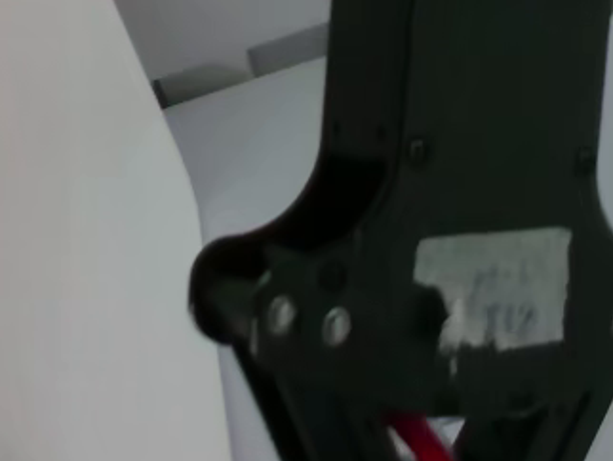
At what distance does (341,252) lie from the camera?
0.190m

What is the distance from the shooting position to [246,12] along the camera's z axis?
35.90 inches

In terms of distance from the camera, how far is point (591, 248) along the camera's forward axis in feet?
0.688

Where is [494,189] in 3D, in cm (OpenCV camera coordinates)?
(3.2, -0.7, 19.9)

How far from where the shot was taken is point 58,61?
22.11 inches

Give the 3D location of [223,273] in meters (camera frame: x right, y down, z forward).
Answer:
(-0.015, 0.008, 0.206)

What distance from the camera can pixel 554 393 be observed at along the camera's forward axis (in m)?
0.213

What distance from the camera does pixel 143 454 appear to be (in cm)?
49.1

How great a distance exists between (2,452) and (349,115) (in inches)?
7.03

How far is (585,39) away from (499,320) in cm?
5.2

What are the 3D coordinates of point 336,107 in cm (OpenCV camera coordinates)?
(0.5, -2.2, 20.6)

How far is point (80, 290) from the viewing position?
1.542ft

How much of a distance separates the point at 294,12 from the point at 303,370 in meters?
0.759

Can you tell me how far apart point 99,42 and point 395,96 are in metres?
0.525

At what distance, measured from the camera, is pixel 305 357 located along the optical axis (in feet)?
0.628

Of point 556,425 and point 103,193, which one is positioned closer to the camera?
point 556,425

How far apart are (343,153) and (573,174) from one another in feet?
0.135

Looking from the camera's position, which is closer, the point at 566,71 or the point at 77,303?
the point at 566,71

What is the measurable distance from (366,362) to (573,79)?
6.1 centimetres

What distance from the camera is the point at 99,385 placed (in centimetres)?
45.6

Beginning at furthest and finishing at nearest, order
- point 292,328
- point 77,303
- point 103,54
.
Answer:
point 103,54, point 77,303, point 292,328

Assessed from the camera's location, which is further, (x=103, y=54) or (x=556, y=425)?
(x=103, y=54)

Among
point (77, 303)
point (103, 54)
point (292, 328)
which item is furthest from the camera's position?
point (103, 54)
